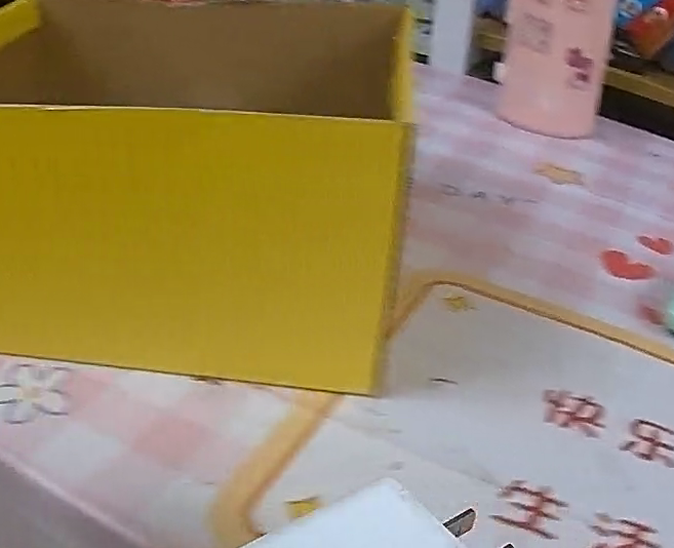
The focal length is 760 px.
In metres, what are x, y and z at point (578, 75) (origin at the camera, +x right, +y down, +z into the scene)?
(0.187, -0.161, 0.572)

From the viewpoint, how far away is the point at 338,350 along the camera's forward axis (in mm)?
296

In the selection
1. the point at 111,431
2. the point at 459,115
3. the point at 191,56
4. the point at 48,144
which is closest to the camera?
the point at 48,144

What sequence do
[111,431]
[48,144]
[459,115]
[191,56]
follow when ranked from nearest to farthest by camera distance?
[48,144]
[111,431]
[191,56]
[459,115]

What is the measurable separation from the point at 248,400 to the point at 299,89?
8.69 inches

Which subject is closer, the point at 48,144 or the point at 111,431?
the point at 48,144

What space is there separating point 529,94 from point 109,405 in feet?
1.42

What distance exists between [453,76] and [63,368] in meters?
0.51

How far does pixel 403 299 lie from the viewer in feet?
1.22

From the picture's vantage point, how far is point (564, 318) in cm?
37.2

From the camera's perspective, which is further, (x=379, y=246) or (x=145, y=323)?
(x=145, y=323)

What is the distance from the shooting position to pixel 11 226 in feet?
0.91

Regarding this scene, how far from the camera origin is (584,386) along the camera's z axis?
0.33 meters

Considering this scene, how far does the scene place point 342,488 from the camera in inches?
10.42

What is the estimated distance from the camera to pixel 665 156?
1.973ft

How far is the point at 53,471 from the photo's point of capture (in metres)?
0.26

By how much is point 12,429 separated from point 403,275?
8.14 inches

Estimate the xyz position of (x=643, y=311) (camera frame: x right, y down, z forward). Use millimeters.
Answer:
(163, 16, 386)

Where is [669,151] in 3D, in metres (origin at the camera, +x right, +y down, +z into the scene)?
(0.284, -0.113, 0.614)

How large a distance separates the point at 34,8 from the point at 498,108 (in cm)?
37.2

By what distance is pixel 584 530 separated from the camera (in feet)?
0.83

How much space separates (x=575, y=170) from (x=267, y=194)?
34.7 cm
